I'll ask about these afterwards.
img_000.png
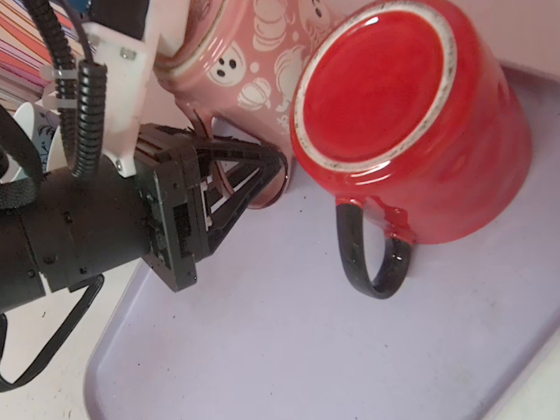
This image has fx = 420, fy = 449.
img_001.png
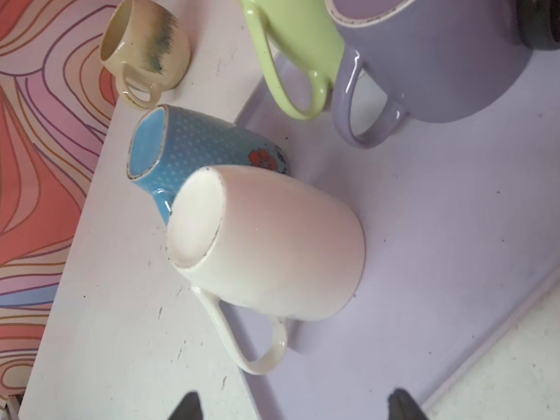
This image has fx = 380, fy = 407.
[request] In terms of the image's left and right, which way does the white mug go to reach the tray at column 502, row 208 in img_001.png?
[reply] right
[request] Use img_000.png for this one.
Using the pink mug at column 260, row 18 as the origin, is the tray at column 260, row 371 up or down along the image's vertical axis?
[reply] down
